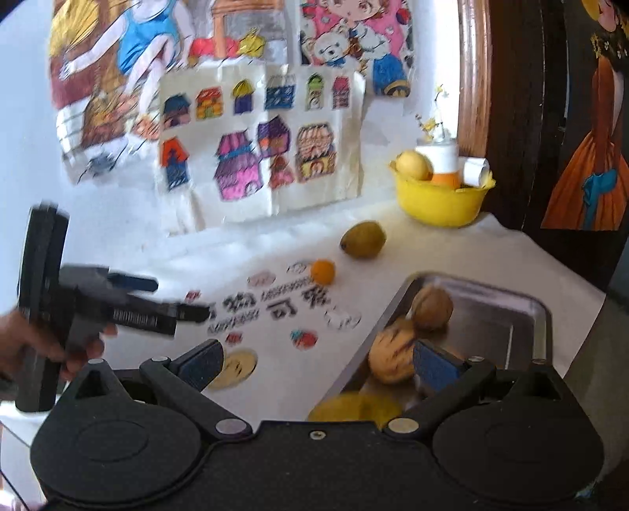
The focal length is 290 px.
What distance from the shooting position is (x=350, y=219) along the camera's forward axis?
550 mm

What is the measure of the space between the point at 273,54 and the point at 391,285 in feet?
1.297

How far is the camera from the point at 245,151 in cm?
42.6

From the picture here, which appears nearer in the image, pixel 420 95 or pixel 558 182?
pixel 420 95

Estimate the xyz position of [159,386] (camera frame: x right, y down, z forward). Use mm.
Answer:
(-43, 31, 68)

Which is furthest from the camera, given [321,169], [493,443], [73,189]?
[321,169]

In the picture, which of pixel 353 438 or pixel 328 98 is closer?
pixel 353 438

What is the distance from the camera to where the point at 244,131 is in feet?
1.335

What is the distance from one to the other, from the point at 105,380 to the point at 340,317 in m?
0.292

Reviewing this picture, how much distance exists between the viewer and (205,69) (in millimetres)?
320

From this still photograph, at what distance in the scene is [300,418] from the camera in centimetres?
23.6

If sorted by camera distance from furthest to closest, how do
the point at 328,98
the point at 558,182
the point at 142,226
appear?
the point at 558,182 → the point at 328,98 → the point at 142,226

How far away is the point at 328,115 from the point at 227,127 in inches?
7.00

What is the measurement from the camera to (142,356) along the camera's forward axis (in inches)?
11.38

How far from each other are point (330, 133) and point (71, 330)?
18.91 inches

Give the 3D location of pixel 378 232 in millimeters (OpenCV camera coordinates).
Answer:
(88, -57, 419)

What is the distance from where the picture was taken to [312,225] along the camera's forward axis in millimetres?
535

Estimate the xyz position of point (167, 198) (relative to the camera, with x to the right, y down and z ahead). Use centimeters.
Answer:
(-23.3, -11.4, 40.4)

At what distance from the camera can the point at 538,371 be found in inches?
2.72

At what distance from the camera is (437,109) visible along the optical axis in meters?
0.515

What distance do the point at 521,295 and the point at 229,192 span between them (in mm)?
456

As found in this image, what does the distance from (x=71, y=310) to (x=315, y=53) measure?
1.601 feet

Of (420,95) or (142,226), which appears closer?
(142,226)
